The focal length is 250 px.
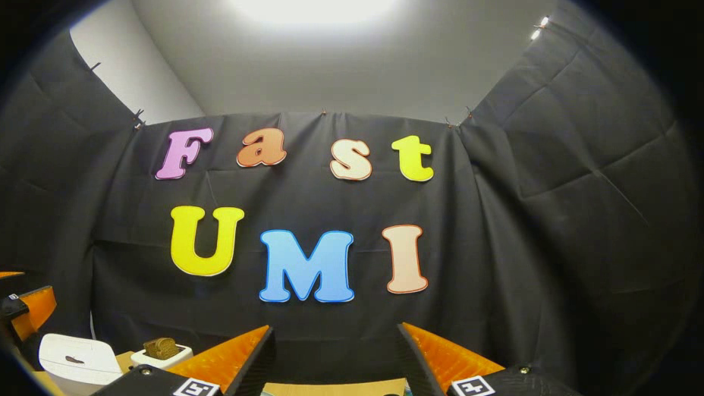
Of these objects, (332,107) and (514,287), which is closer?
(514,287)

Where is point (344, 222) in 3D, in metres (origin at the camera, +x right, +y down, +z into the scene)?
(-0.031, 0.108, 0.944)

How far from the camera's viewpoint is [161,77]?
159.1 centimetres

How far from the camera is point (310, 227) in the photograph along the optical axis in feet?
3.004

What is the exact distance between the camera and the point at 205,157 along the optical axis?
96.8 cm

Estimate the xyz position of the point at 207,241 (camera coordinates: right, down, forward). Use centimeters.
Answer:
(-56.4, 18.0, 82.0)

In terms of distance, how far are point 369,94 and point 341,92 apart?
28.0cm

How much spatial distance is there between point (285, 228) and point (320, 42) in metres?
1.813

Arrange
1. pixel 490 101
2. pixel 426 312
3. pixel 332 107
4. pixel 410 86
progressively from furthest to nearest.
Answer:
pixel 332 107
pixel 410 86
pixel 490 101
pixel 426 312

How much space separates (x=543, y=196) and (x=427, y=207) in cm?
50.5

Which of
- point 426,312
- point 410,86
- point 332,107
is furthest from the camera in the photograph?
point 332,107

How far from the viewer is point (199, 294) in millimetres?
728

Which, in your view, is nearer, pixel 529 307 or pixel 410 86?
pixel 529 307

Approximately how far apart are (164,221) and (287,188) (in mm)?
572

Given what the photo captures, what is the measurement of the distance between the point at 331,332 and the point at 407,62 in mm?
2246

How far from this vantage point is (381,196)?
3.354 feet

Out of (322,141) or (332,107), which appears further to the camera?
(332,107)

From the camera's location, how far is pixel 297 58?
1.846 m

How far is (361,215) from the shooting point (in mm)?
967

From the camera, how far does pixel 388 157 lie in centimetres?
113.8

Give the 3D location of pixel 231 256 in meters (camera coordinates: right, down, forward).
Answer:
(-0.451, 0.242, 0.812)

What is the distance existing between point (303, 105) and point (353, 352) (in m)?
2.558

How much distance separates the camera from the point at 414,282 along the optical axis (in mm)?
860
